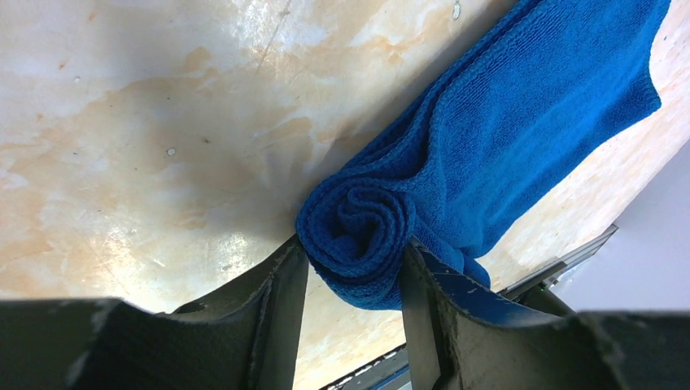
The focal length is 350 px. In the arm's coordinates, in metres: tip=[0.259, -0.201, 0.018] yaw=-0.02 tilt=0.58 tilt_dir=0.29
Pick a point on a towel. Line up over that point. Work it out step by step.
Towel: at (547, 87)
Where the gripper would land: (350, 240)
Offset right in the picture ≈ 0.108 m
Offset up in the picture ≈ 0.044 m
Picture right, in the arm's axes = (cos(yaw), sin(yaw)) = (cos(-0.02), sin(-0.02)) = (1.000, -0.020)
Picture up, in the arm's axes = (-sin(yaw), cos(yaw)) = (0.020, 1.000)
Move = offset right × picture right + offset up × picture up = 0.108 × (1.000, -0.020) + 0.044 × (0.020, 1.000) = (0.109, 0.042) m
Target = tip + move = (0.259, -0.201) + (0.109, 0.042) = (0.368, -0.159) m
Distance to move = √(0.109² + 0.042²) = 0.117 m
Already lined up (within 0.02 m)? 0.117 ≥ 0.02, so no
